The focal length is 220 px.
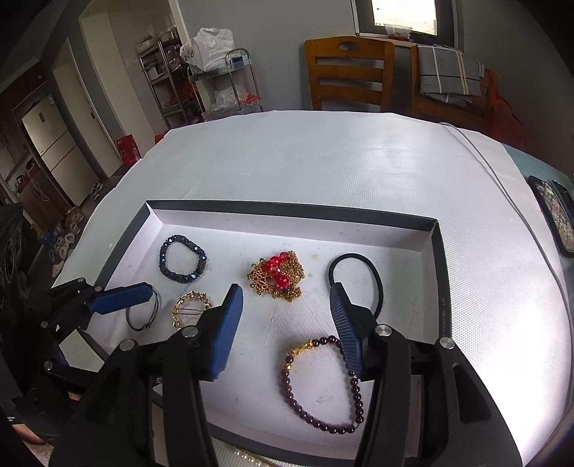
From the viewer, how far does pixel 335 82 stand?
0.84m

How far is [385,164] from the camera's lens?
0.25 metres

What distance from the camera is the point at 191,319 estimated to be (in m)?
0.16

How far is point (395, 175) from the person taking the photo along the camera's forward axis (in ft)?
0.76

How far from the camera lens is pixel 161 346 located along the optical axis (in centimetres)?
7.1

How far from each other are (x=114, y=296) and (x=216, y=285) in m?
0.09

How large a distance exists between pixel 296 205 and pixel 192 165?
0.806ft

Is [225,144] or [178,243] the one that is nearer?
[178,243]

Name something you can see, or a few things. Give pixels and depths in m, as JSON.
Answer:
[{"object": "tray", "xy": [435, 272], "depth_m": 0.127}]

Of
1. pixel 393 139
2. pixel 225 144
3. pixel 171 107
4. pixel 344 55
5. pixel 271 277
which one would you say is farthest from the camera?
pixel 171 107

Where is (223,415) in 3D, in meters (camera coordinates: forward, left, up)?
(0.113, 0.043, -0.127)

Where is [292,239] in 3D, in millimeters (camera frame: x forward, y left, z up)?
(197, -8, -3)

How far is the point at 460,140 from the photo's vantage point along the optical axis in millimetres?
263

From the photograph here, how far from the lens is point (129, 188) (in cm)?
33.9

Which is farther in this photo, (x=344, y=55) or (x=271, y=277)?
(x=344, y=55)

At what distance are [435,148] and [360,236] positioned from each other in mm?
229

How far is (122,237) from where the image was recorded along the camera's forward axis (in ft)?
0.62

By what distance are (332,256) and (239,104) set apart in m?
0.97
